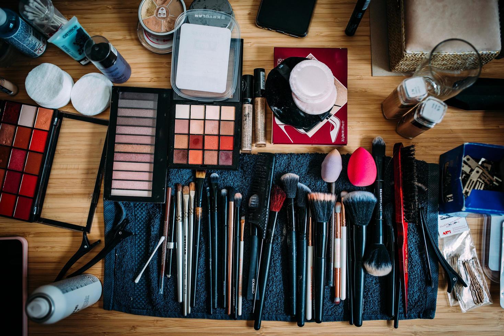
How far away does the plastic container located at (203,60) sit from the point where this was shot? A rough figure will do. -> 21 inches.
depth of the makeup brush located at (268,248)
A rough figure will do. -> 21 inches.
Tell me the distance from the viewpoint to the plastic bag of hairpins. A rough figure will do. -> 21 inches.
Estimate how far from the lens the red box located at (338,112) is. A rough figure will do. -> 22 inches.
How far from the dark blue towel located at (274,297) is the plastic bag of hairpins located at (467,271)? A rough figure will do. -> 11 inches.
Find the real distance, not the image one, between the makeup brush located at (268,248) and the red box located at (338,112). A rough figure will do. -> 9 inches.
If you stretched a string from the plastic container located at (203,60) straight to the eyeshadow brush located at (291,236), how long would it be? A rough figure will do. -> 11 inches.
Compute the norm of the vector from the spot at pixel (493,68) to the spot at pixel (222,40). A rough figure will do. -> 16 inches.
